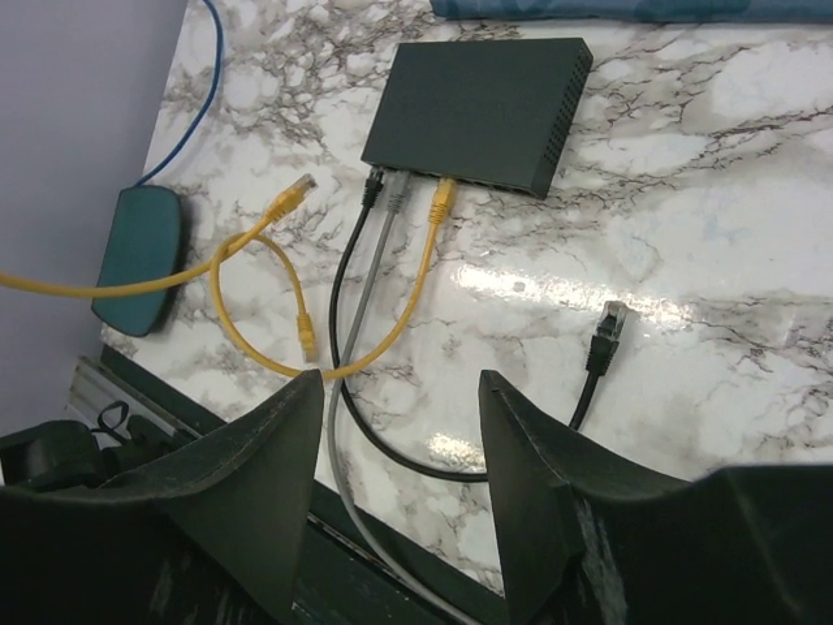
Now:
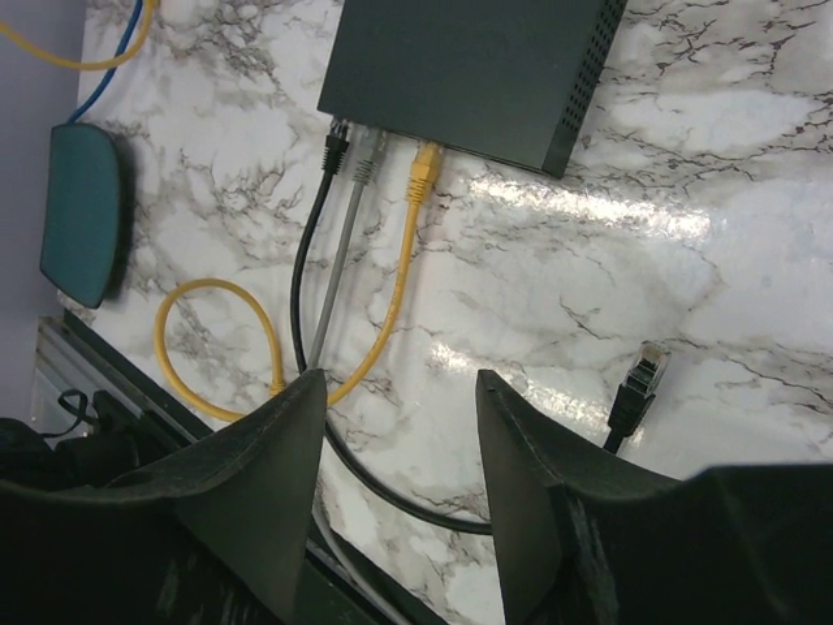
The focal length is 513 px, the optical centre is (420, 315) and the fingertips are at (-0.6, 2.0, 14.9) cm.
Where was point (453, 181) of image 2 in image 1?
[465, 207]
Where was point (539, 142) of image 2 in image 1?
[527, 170]
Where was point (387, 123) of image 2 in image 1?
[416, 165]
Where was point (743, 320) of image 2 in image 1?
[677, 284]
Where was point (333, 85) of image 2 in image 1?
[374, 142]
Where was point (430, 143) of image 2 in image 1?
[448, 179]
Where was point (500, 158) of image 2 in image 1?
[499, 182]
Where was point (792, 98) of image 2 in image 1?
[695, 136]
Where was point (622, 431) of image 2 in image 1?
[597, 371]
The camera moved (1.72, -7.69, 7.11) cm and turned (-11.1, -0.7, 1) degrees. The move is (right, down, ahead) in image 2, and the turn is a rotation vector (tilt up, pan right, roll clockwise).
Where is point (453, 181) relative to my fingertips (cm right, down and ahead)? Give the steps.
Same point in image 1: (465, 207)
Lens distortion: small
Without the rotation = (465, 207) rotated by (11.1, 0.7, -1) degrees = (471, 96)
Parallax in y = 96 - 181 = -85 px
Pixels from centre = 96 - 315 = -219 px
Depth = (focal length * move down - pixels from centre * move ahead) / parallax = (513 * (-7.69) - (-219) * 7.11) / (-85) = (-3944.97 - (-1557.09)) / (-85) = -2387.88 / (-85) = 28.1 cm
Right of the camera = (x - centre x) * depth / focal length = (453 - 420) * 28.1 / 513 = 1.8 cm
Down from the camera = (y - centre y) * depth / focal length = (181 - 315) * 28.1 / 513 = -7.3 cm
From the fingertips = (right, down, depth) - fingertips = (1.8, -7.3, 28.1) - (-0.6, 2.0, 14.9) = (2.4, -9.3, 13.2) cm
Is that point where the fingertips would close? no
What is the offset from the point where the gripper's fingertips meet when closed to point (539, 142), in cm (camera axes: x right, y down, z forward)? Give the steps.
Same point in image 1: (527, 170)
Lens distortion: small
Without the rotation = (527, 170) rotated by (11.1, 0.7, -1) degrees = (539, 52)
Parallax in y = 52 - 142 = -90 px
Pixels from centre = 52 - 315 = -263 px
Depth = (focal length * move down - pixels from centre * move ahead) / parallax = (513 * (-7.69) - (-263) * 7.11) / (-90) = (-3944.97 - (-1869.93)) / (-90) = -2075.04 / (-90) = 23.1 cm
Right of the camera = (x - centre x) * depth / focal length = (539 - 420) * 23.1 / 513 = 5.4 cm
Down from the camera = (y - centre y) * depth / focal length = (142 - 315) * 23.1 / 513 = -7.8 cm
From the fingertips = (right, down, depth) - fingertips = (5.4, -7.8, 23.1) - (-0.6, 2.0, 14.9) = (6.0, -9.8, 8.2) cm
Is that point where the fingertips would close? no
